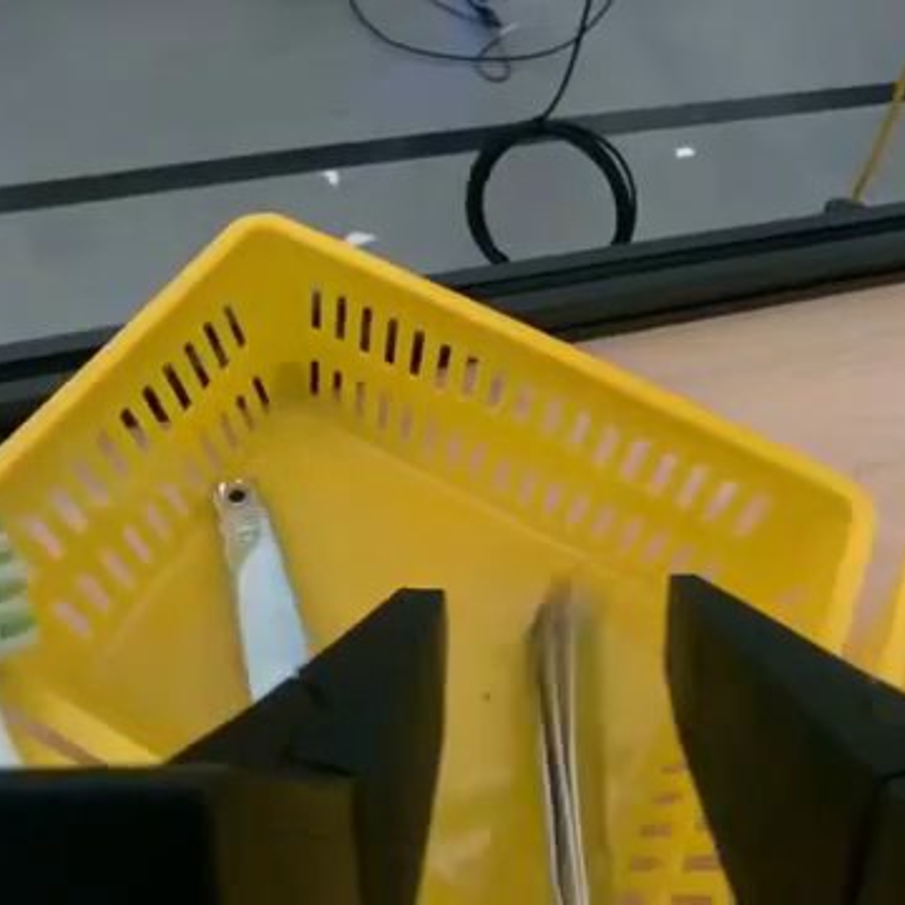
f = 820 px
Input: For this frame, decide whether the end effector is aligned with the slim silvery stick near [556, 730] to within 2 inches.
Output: no
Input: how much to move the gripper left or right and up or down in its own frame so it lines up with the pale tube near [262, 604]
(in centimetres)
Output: left: 6 centimetres; down: 4 centimetres
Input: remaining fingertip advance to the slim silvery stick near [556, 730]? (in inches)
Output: 2 inches
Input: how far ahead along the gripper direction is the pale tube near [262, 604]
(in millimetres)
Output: 67 millimetres
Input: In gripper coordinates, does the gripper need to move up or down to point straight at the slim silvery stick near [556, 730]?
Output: down
